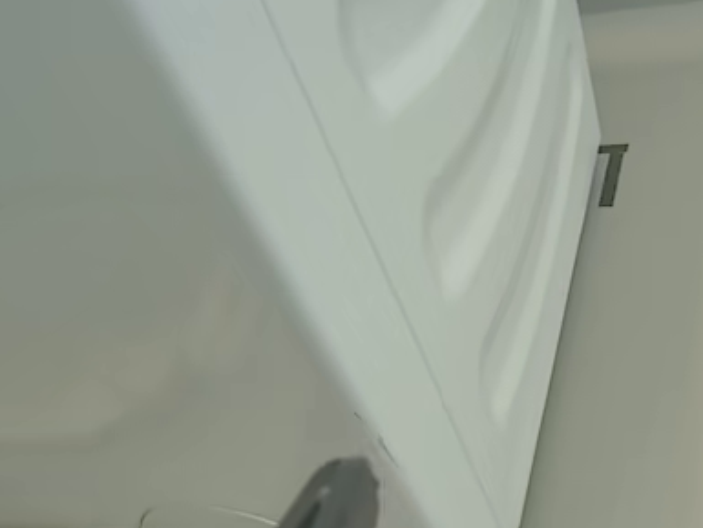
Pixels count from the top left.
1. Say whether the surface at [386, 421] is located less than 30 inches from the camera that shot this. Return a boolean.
true
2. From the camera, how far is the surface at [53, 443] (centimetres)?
roughly 41.4 centimetres
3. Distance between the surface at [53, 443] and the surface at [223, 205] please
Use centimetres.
roughly 18.8 centimetres
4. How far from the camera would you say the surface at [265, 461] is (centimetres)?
roughly 37.7 centimetres
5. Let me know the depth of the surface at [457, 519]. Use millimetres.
roughly 407 millimetres
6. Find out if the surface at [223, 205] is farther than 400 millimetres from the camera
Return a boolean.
false
